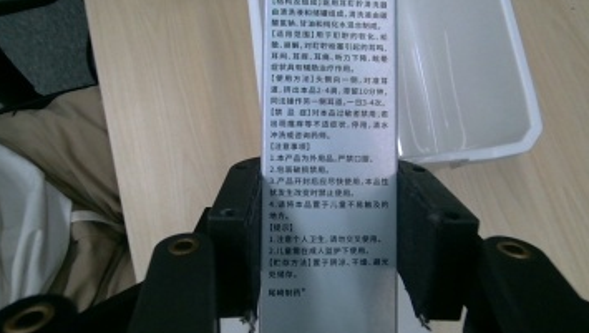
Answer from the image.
the point at column 329, row 40 camera depth = 9.1 cm
depth of the carton at column 326, row 85 = 9.1 cm
distance from camera to the point at column 510, row 183 = 36.0 cm
